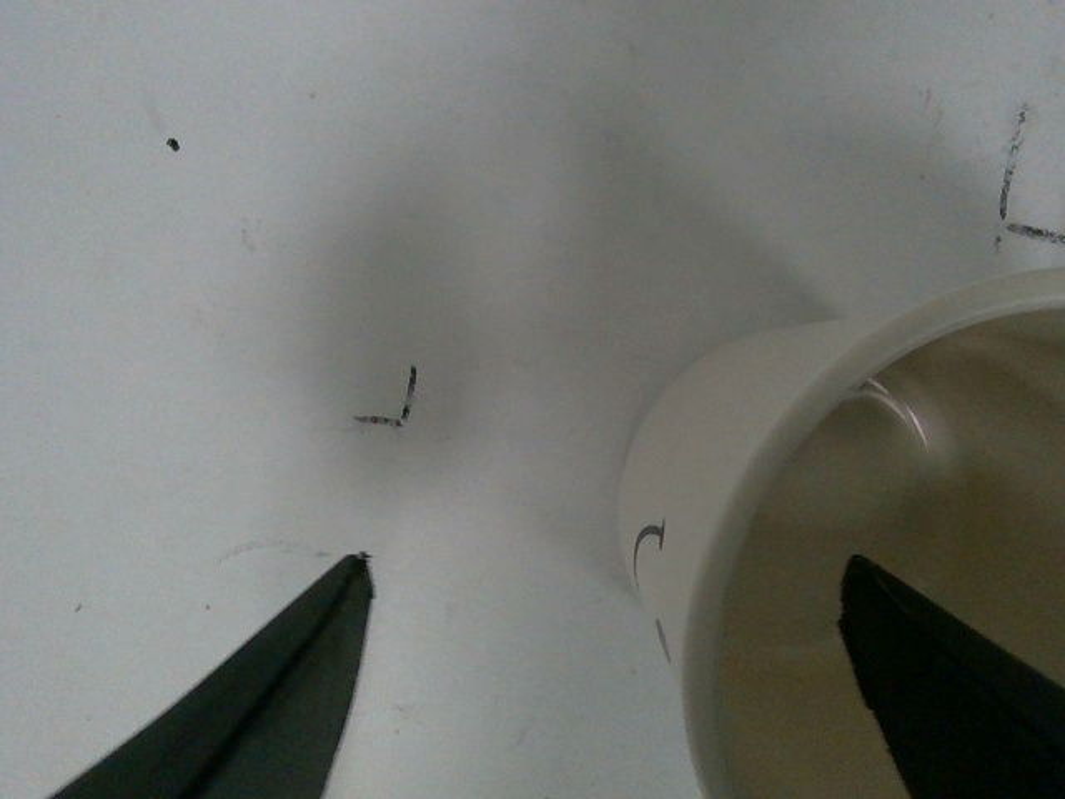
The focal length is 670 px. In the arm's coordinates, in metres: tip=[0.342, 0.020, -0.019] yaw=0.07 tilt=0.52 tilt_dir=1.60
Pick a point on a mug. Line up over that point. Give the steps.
Mug: pixel (733, 501)
Going straight down, the gripper lands at: (560, 497)
Error right in the picture ≈ 0.016 m
Error up in the picture ≈ 0.010 m
Picture right, in the arm's axes = (cos(yaw), sin(yaw)) = (cos(0.07), sin(0.07)) = (0.998, 0.070)
Picture up, in the arm's axes = (-sin(yaw), cos(yaw)) = (-0.070, 0.998)
Move = error right × picture right + error up × picture up = 0.016 × (0.998, 0.070) + 0.010 × (-0.070, 0.998) = (0.015, 0.011) m
New position = tip + move = (0.342, 0.020) + (0.015, 0.011) = (0.357, 0.031) m
Length of the move = √(0.015² + 0.011²) = 0.019 m
Lined up before moving (within 0.02 m)? 0.019 < 0.02, so yes
